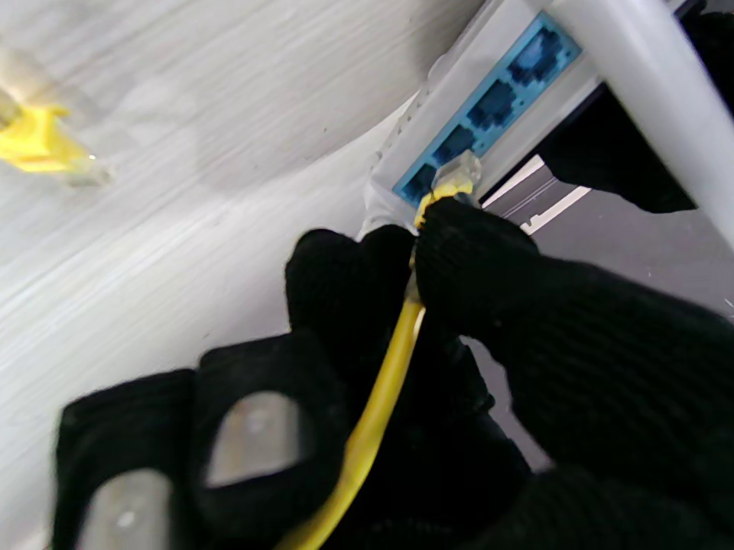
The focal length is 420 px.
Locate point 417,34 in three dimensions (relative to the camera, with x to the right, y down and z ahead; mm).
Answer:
(21, -100, 173)

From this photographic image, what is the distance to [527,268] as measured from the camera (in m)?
0.07

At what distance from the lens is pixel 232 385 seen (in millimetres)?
67

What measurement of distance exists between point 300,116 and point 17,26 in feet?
0.30

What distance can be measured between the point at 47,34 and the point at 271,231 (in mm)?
146

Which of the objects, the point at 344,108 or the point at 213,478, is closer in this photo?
the point at 213,478

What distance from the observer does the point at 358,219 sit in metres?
0.31

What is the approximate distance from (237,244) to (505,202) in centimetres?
38.1

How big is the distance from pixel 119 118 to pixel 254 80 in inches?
1.62

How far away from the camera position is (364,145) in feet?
0.73

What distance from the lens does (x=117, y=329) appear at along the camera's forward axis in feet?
0.69

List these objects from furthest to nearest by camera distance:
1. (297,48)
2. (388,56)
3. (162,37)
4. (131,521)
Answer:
(388,56)
(297,48)
(162,37)
(131,521)

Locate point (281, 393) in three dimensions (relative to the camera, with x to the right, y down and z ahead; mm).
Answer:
(-13, 18, 64)

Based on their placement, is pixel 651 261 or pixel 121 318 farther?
pixel 651 261

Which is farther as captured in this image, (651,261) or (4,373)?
(651,261)

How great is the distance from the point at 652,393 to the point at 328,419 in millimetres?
44

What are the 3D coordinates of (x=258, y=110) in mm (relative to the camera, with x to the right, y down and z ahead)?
(-37, -57, 150)

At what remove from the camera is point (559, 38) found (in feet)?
0.34

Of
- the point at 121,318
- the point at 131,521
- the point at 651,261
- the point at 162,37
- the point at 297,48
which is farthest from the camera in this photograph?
the point at 651,261

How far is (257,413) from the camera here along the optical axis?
2.44 inches

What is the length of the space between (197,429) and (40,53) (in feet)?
0.28

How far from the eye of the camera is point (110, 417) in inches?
2.66

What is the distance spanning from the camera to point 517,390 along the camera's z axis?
2.51 inches
